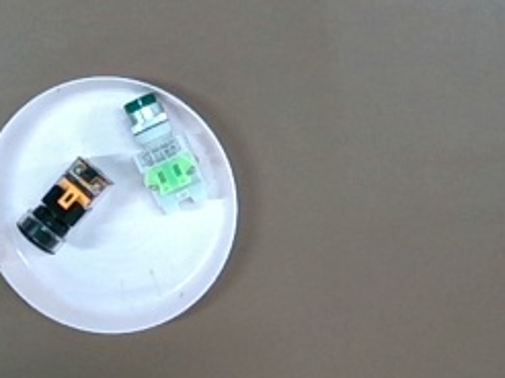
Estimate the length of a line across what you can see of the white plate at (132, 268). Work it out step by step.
Real size ≈ 18.6 cm
Edge pixels: (108, 77), (108, 331)
Apparent size = 331 - 77 = 254 px
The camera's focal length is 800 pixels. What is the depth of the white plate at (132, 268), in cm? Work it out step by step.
Depth = focal length · real size / apparent size = 800 · 18.6 / 254 = 58.6 cm
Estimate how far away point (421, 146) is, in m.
0.57
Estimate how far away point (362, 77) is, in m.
0.57
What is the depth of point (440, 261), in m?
0.58
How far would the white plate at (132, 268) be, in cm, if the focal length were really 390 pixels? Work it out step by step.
Depth = focal length · real size / apparent size = 390 · 18.6 / 254 = 28.6 cm
